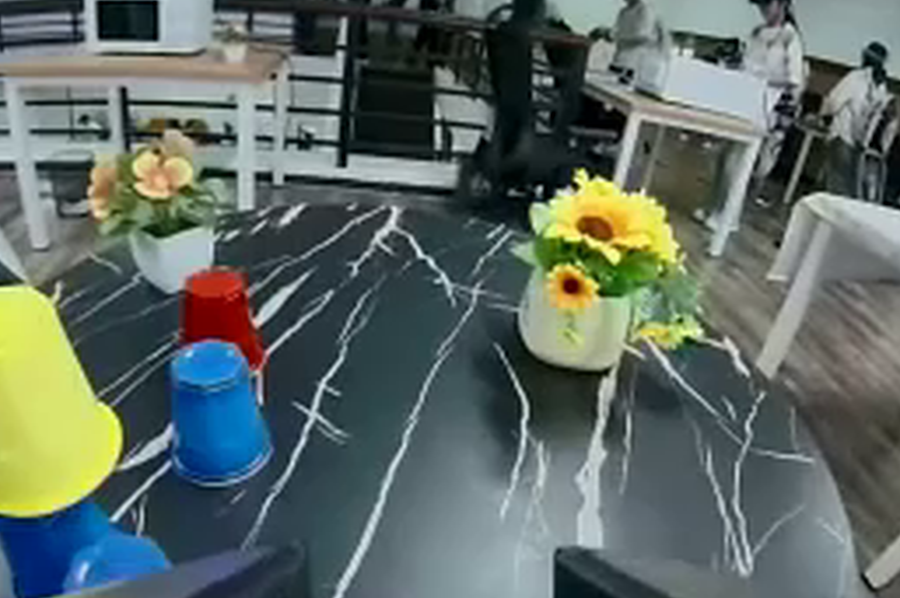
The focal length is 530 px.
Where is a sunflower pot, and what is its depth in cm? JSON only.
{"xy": [569, 337], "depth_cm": 43.8}
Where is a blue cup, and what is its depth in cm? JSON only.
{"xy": [211, 382], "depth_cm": 31.3}
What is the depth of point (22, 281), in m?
0.199
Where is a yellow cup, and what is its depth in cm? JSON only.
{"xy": [40, 431], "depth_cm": 17.8}
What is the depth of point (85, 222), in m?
2.308
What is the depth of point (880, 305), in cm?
268.8
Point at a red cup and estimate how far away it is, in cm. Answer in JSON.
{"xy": [218, 312], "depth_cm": 40.0}
